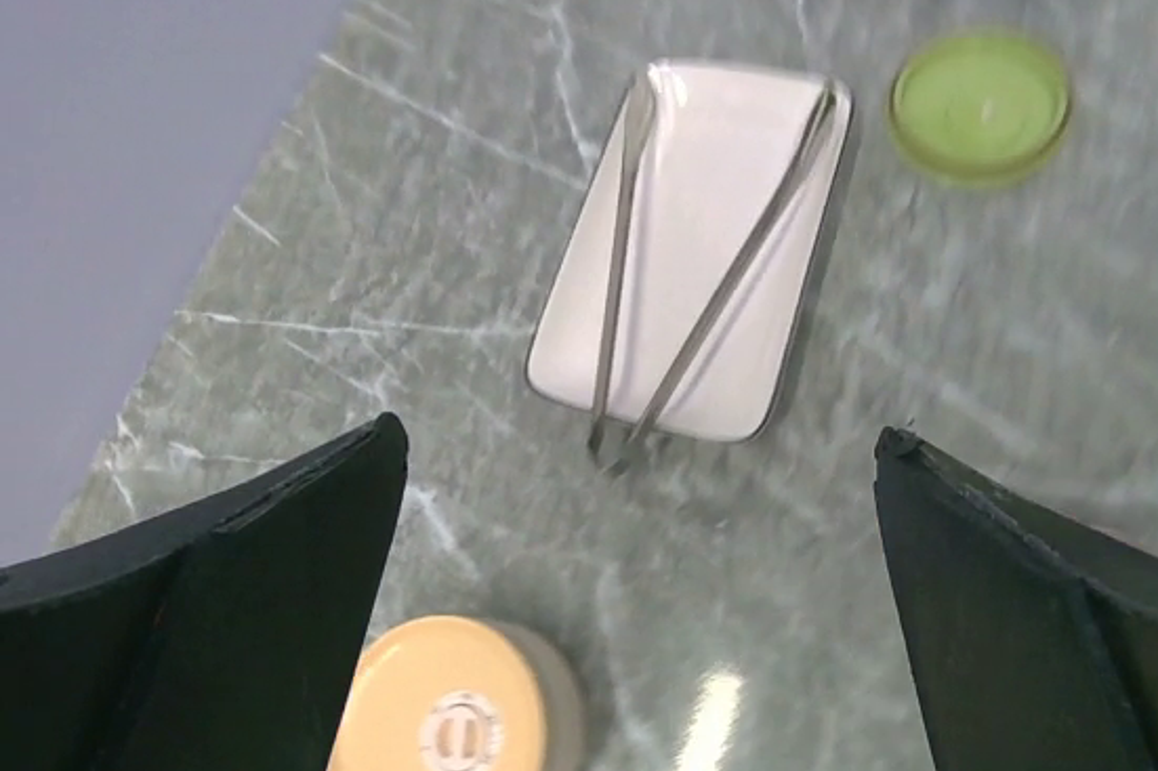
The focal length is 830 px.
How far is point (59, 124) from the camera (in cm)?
52.2
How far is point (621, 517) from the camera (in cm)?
48.7
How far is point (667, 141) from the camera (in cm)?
55.2
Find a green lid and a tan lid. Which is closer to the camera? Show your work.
Green lid: pixel (978, 114), depth ≈ 52.3 cm
Tan lid: pixel (442, 740), depth ≈ 39.5 cm
Depths: 39.5 < 52.3
Closer to the camera: tan lid
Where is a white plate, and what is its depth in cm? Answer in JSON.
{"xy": [730, 120], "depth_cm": 54.3}
